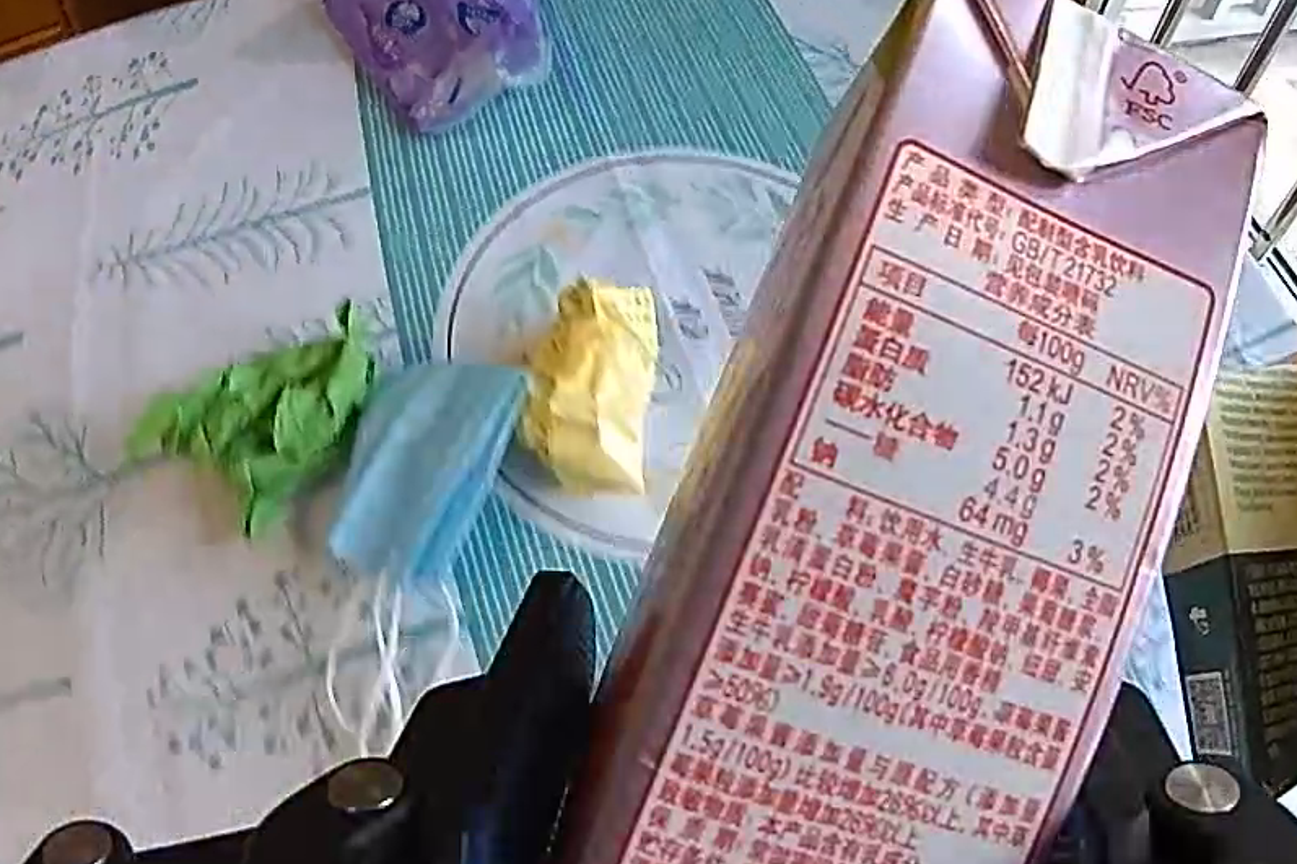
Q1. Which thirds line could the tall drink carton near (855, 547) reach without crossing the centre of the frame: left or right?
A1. Right.

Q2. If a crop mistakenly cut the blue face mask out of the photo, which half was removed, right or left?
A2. Left.

